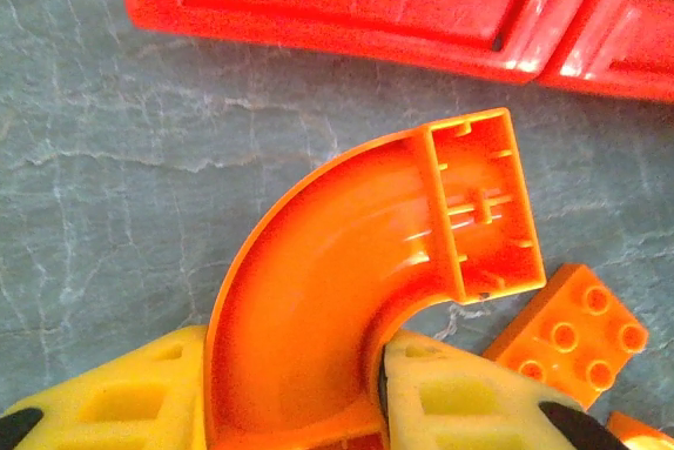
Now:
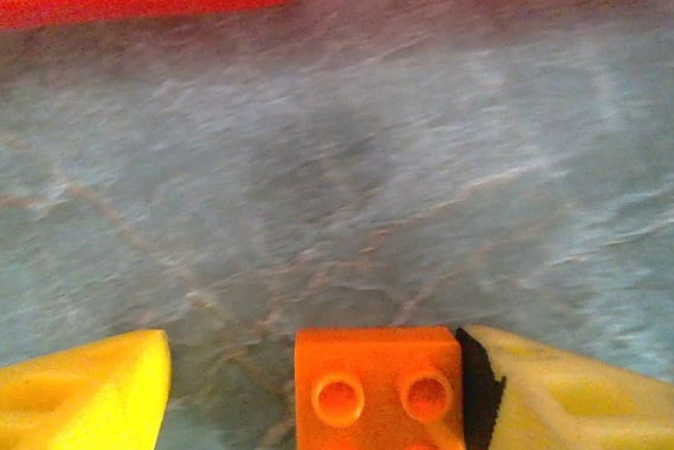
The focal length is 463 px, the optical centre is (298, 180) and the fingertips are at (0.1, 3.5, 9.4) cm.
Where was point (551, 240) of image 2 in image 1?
[609, 249]
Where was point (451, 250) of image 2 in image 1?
[554, 243]
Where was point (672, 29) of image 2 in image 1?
out of view
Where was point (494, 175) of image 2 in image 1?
[583, 205]
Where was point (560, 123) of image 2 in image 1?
[620, 185]
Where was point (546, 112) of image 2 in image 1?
[613, 177]
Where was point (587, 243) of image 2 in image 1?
[627, 255]
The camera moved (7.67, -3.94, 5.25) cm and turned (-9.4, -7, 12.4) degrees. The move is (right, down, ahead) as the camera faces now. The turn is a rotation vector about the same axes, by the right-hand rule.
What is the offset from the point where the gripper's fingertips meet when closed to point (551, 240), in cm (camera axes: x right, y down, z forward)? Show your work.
Match in image 1: (609, 249)
Lens distortion: small
With the camera's turn undone = (609, 249) rotated by (9.4, 7, -12.4) degrees = (699, 95)
Parallax in x = 699 - 551 = 148 px
Pixels from centre = 699 - 298 = 401 px
Depth = (focal length * move right - pixels from centre * move ahead) / parallax = (463 * 7.67 - 401 * 5.25) / 148 = (3551.21 - 2105.25) / 148 = 1445.96 / 148 = 9.8 cm
Right of the camera = (x - centre x) * depth / focal length = (551 - 298) * 9.8 / 463 = 5.4 cm
Down from the camera = (y - centre y) * depth / focal length = (240 - 180) * 9.8 / 463 = 1.3 cm
From the fingertips = (right, down, depth) - fingertips = (5.4, 1.3, 9.8) - (0.1, 3.5, 9.4) = (5.3, -2.2, 0.4) cm
Between the fingers? no
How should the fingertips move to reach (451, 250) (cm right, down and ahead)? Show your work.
Match in image 1: (554, 243)
Lens distortion: small
With the camera's turn undone = (554, 243) rotated by (9.4, 7, -12.4) degrees = (634, 102)
Parallax in x = 634 - 451 = 183 px
Pixels from centre = 634 - 298 = 336 px
Depth = (focal length * move right - pixels from centre * move ahead) / parallax = (463 * 7.67 - 336 * 5.25) / 183 = (3551.21 - 1764) / 183 = 1787.21 / 183 = 9.8 cm
Right of the camera = (x - centre x) * depth / focal length = (451 - 298) * 9.8 / 463 = 3.2 cm
Down from the camera = (y - centre y) * depth / focal length = (250 - 180) * 9.8 / 463 = 1.5 cm
From the fingertips = (right, down, depth) - fingertips = (3.2, 1.5, 9.8) - (0.1, 3.5, 9.4) = (3.1, -2.0, 0.4) cm
Between the fingers? maybe
